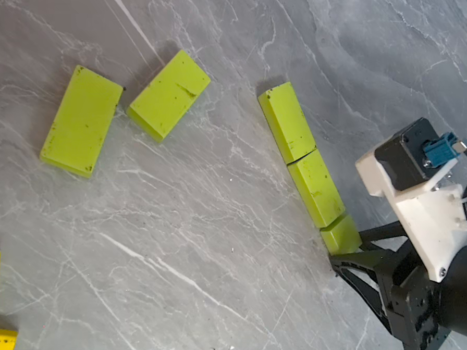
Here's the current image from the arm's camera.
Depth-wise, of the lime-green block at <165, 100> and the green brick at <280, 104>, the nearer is the lime-green block.
